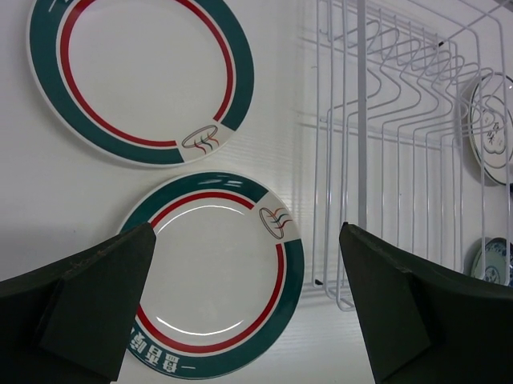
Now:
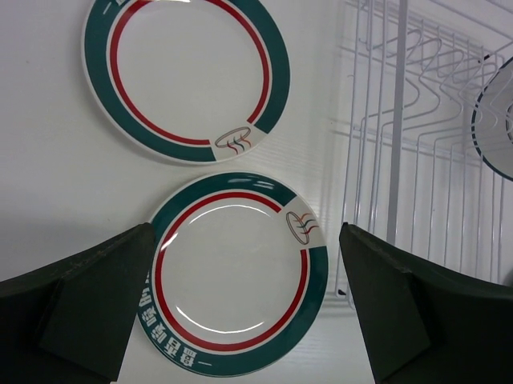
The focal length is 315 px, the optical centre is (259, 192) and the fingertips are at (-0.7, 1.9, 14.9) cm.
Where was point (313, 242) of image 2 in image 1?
[288, 235]
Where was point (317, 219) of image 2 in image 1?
[290, 213]
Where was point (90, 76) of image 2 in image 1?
[40, 78]
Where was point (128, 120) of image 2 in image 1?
[86, 124]
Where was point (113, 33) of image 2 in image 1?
[62, 32]
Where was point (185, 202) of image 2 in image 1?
[156, 207]
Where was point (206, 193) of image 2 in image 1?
[176, 195]
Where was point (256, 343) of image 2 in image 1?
[238, 341]
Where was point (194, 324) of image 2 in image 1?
[174, 330]
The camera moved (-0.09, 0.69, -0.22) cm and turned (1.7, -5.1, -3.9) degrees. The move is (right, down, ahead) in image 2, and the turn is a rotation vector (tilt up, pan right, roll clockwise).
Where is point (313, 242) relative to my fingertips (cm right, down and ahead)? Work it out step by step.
Match in image 1: (288, 235)
Lens distortion: small
Corrected for the turn = (288, 235) rotated by (-1.7, 5.1, 3.9) degrees = (313, 248)
Parallax in y = 248 − 242 = 6 px, too small to triangulate
Depth by eye ≈ 34.4 cm
Right of the camera = (x − centre x) × depth ÷ focal length = (313 − 259) × 34.4 ÷ 315 = 5.9 cm
Down from the camera = (y − centre y) × depth ÷ focal length = (242 − 192) × 34.4 ÷ 315 = 5.5 cm
From the fingertips = (right, down, depth) − fingertips = (5.9, 5.5, 34.4) − (-0.7, 1.9, 14.9) = (6.6, 3.6, 19.5) cm
Between the fingers? no
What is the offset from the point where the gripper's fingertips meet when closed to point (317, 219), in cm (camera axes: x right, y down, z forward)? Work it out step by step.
Match in image 1: (290, 213)
Lens distortion: small
Corrected for the turn = (290, 213) rotated by (-1.7, 5.1, 3.9) degrees = (317, 226)
Parallax in y = 226 − 219 = 7 px, too small to triangulate
Depth by eye ≈ 34.3 cm
Right of the camera = (x − centre x) × depth ÷ focal length = (317 − 259) × 34.3 ÷ 315 = 6.3 cm
Down from the camera = (y − centre y) × depth ÷ focal length = (219 − 192) × 34.3 ÷ 315 = 2.9 cm
From the fingertips = (right, down, depth) − fingertips = (6.3, 2.9, 34.3) − (-0.7, 1.9, 14.9) = (7.0, 1.0, 19.4) cm
Between the fingers? no
